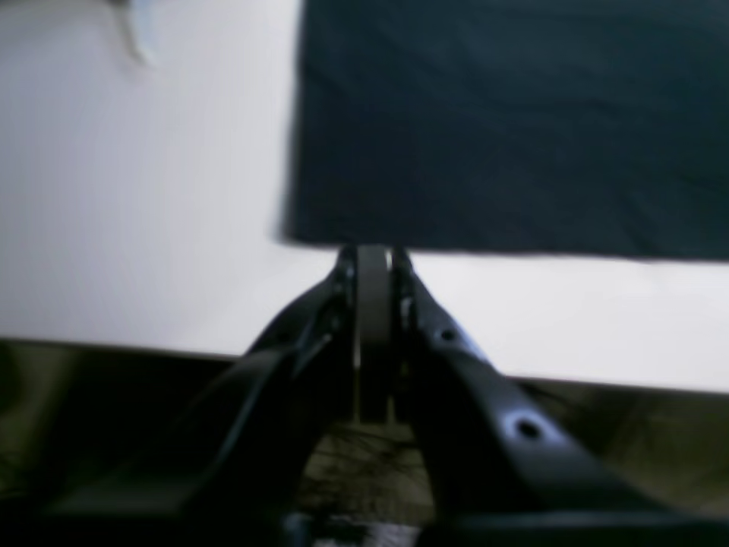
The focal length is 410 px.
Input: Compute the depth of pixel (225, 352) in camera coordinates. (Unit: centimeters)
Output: 20.4 cm
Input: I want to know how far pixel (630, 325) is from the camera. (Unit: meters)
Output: 0.238 m
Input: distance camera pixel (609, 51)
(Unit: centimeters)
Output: 36.6 cm
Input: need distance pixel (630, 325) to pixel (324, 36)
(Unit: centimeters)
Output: 31.4 cm
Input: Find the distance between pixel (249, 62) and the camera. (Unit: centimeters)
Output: 31.6 cm
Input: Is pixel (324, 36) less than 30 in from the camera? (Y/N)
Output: Y
